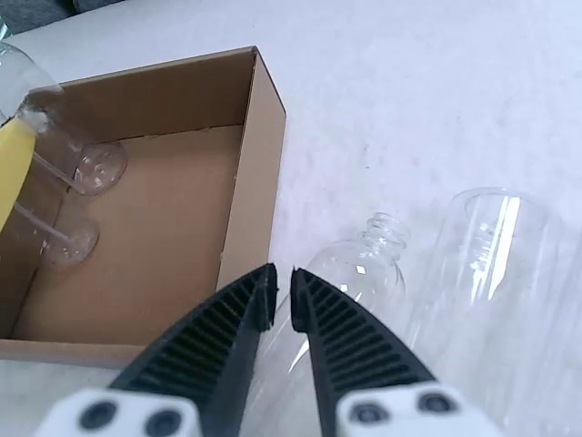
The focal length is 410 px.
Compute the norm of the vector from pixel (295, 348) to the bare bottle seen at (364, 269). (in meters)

Around 0.050 m.

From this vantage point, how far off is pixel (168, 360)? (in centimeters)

Around 9.1 cm.

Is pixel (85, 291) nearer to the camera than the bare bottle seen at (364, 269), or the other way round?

The bare bottle seen at (364, 269).

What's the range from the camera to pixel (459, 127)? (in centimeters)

Around 22.5 cm.

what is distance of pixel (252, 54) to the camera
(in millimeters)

Around 213 mm.

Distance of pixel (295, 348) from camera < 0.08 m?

No.

